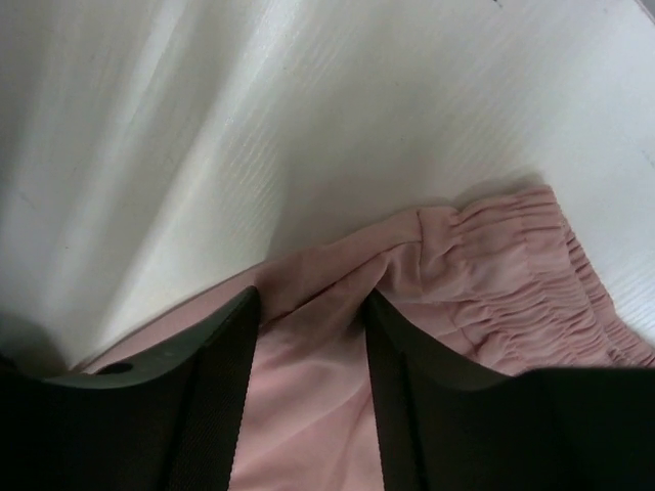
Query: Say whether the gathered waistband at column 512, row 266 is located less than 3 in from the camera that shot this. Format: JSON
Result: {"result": false}
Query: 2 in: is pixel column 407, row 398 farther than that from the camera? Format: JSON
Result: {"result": true}
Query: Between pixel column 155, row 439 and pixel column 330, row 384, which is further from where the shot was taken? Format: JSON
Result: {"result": "pixel column 330, row 384"}
